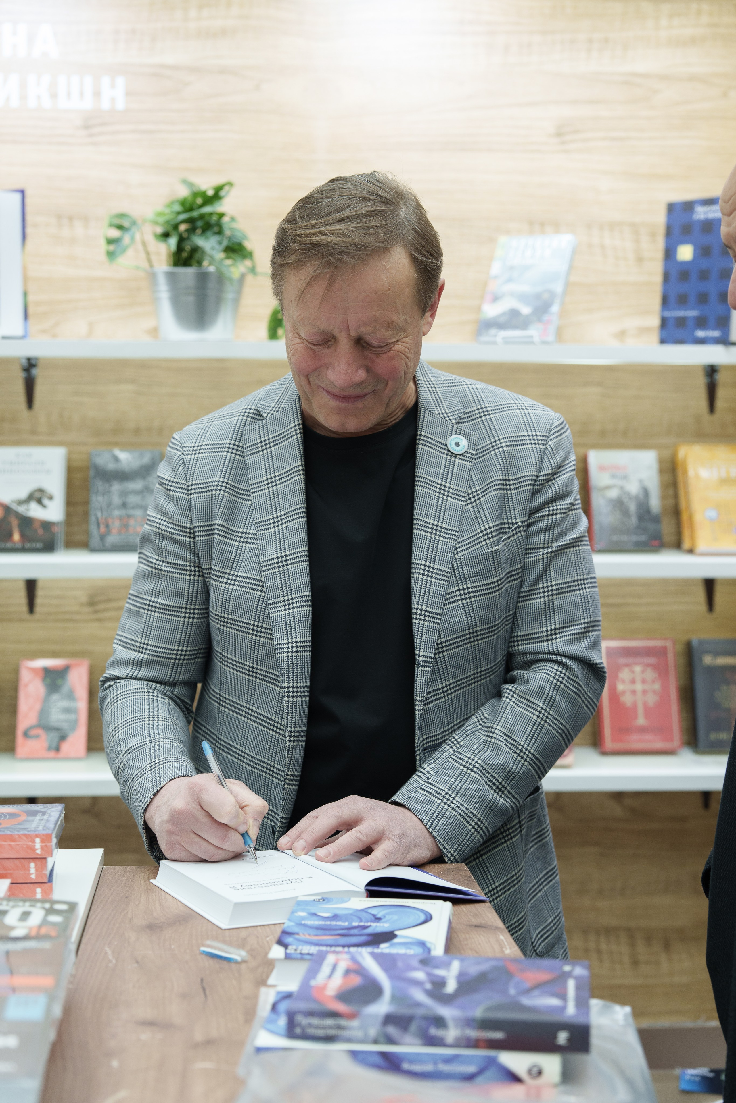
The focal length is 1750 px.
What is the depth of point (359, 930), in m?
1.657
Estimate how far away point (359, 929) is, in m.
1.657
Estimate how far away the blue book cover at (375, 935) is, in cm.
166.9
